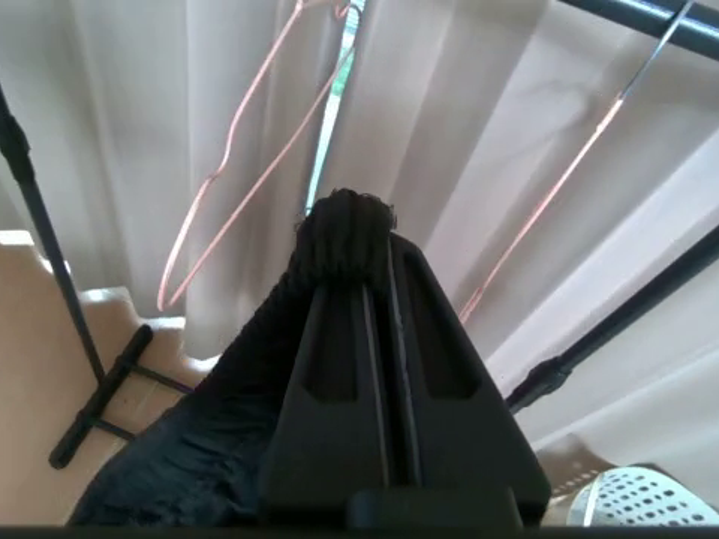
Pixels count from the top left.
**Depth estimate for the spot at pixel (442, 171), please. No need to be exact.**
66 centimetres

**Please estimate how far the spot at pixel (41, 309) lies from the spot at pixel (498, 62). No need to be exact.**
136 centimetres

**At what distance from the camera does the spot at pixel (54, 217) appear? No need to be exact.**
112 centimetres

